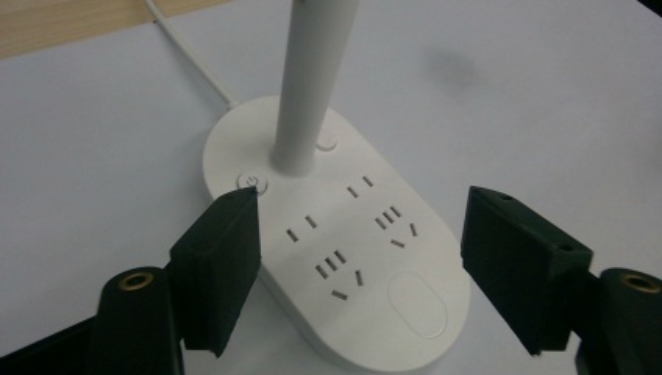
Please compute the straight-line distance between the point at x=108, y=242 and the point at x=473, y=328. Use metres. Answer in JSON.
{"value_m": 0.220}
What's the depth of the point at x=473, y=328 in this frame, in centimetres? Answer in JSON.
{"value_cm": 20.8}
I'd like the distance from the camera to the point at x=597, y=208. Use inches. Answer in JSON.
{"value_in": 10.8}
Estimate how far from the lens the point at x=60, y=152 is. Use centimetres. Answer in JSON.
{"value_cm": 20.4}
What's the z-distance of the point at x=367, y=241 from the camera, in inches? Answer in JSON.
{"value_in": 7.2}
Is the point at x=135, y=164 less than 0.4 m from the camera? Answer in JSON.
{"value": true}
